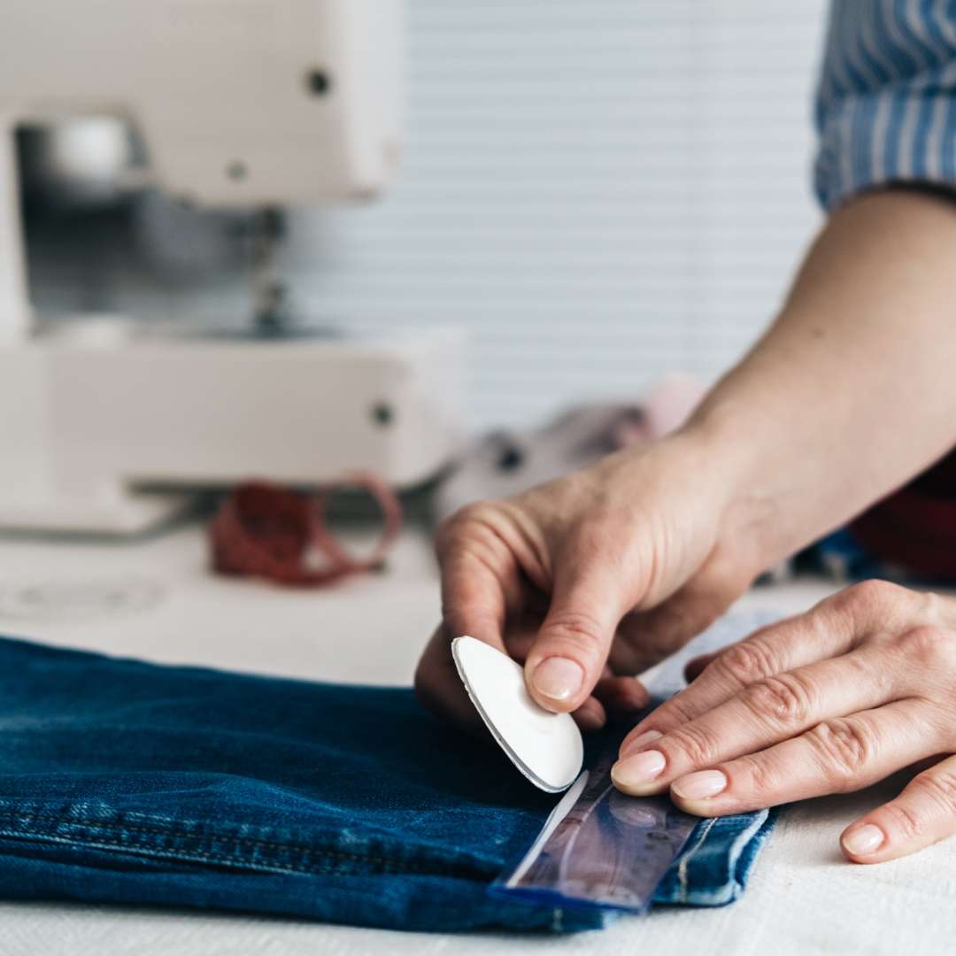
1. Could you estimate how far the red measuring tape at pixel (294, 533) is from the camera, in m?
about 0.975 m
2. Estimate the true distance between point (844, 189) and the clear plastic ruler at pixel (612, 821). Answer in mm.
about 356 mm
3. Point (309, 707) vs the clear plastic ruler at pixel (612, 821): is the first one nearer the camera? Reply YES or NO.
NO
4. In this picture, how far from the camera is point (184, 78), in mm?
about 1002 mm
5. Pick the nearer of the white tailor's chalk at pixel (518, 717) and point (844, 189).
the white tailor's chalk at pixel (518, 717)
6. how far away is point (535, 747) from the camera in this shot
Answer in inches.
about 22.7 in
